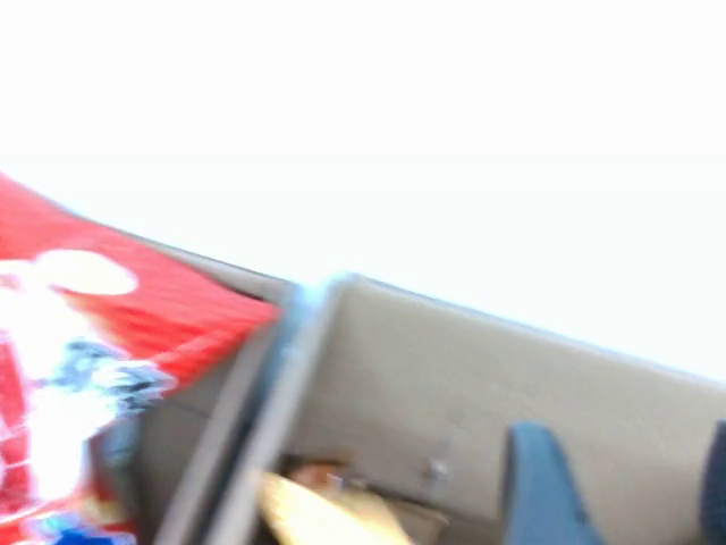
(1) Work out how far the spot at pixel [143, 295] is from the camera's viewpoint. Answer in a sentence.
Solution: Along the camera's viewing axis, the spot at pixel [143, 295] is 31.6 cm out.
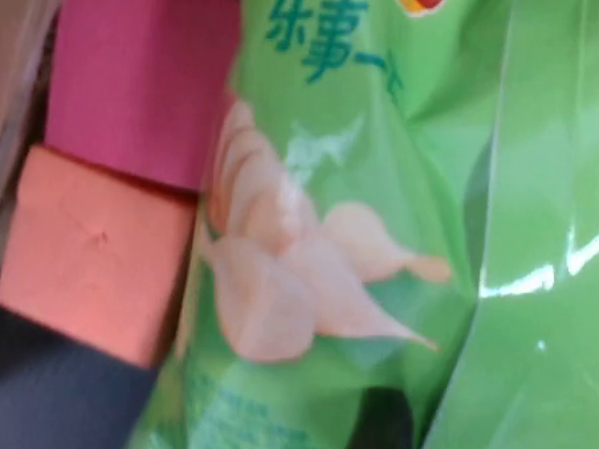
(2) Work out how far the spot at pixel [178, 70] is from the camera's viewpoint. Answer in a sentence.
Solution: Along the camera's viewing axis, the spot at pixel [178, 70] is 14.8 cm out.
